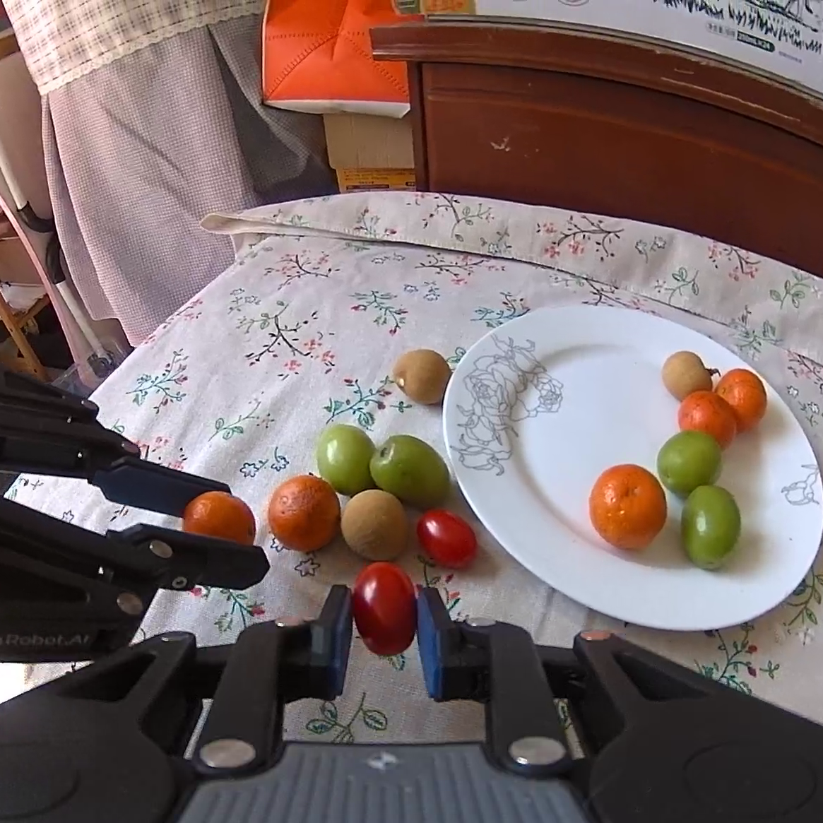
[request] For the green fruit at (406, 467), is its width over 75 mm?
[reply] Nope.
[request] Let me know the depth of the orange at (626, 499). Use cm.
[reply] Roughly 18.9 cm.
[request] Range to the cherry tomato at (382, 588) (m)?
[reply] Roughly 0.138 m.
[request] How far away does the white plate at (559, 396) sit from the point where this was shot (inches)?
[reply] Roughly 10.3 in.
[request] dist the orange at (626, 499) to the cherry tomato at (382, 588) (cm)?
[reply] Roughly 11.0 cm.
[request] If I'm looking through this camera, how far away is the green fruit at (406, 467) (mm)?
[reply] Roughly 213 mm.
